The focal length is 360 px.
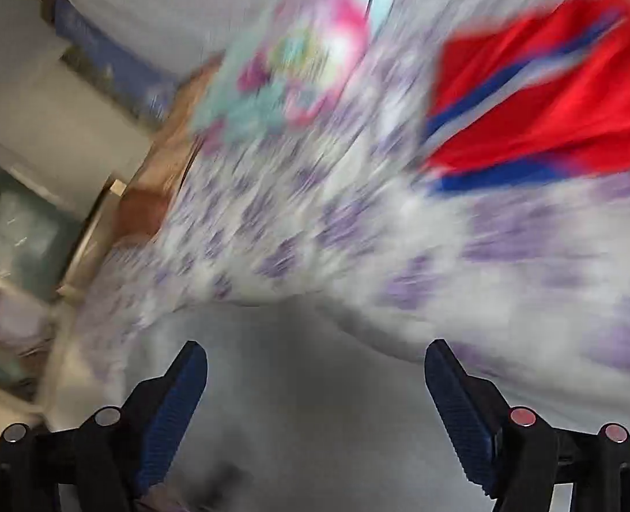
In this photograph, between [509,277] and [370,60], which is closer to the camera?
[509,277]

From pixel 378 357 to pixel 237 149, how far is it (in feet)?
1.555

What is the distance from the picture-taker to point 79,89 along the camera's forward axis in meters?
1.334

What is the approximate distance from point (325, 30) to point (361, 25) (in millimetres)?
78

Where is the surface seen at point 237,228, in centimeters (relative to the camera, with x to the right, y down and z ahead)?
(-9.6, -3.4, 43.0)

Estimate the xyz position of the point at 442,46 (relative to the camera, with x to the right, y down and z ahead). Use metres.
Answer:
(0.140, -0.230, 0.323)

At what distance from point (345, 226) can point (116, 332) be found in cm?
54.5

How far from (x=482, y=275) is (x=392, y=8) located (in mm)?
499

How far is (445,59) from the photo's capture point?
0.958ft

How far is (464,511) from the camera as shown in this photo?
12.6cm

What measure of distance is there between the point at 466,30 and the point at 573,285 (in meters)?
0.319

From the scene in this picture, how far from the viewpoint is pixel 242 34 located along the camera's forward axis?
25.40 inches

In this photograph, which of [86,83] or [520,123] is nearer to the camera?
[520,123]

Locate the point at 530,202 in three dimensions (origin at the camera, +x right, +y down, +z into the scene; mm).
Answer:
(132, -33, 187)

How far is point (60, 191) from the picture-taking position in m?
1.367

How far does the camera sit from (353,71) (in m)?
0.433

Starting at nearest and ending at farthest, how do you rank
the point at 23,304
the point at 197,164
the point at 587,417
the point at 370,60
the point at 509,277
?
the point at 587,417 < the point at 509,277 < the point at 370,60 < the point at 197,164 < the point at 23,304

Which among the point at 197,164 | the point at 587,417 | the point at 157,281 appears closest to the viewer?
the point at 587,417

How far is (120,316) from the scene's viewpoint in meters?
0.629

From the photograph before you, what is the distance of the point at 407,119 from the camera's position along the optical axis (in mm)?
309

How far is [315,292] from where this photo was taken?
28.0cm

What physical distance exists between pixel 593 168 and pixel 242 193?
0.407 meters

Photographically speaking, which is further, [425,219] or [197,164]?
[197,164]
